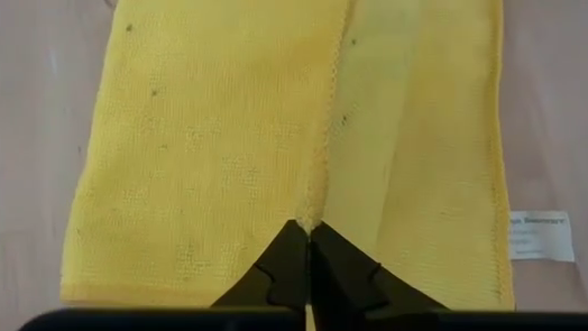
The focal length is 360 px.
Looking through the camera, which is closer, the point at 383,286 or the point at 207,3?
the point at 383,286

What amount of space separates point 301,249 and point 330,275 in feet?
0.04

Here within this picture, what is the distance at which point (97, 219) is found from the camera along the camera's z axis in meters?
0.15

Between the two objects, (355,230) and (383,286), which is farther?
(355,230)

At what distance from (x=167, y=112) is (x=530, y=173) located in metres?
0.17

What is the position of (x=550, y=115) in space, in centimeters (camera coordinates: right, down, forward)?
(12.1, -2.4, 17.6)

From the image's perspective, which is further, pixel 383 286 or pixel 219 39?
pixel 219 39

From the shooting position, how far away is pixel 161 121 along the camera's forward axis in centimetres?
15.9

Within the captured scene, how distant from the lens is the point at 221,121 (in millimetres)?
159

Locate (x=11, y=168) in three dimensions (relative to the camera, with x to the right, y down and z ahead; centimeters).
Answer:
(-13.2, 0.2, 16.3)

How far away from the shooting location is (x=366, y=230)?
15.6 cm

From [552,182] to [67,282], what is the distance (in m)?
0.21

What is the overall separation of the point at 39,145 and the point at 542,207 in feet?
0.76

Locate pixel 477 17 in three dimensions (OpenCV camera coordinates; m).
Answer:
(0.091, -0.073, 0.185)

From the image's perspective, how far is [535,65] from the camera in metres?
0.18

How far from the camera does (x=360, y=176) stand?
161 millimetres

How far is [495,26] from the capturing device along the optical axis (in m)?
0.18

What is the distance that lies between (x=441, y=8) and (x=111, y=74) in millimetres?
163

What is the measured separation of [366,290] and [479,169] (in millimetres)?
126

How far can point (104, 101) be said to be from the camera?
0.531 ft

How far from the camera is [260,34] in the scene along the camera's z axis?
170 millimetres
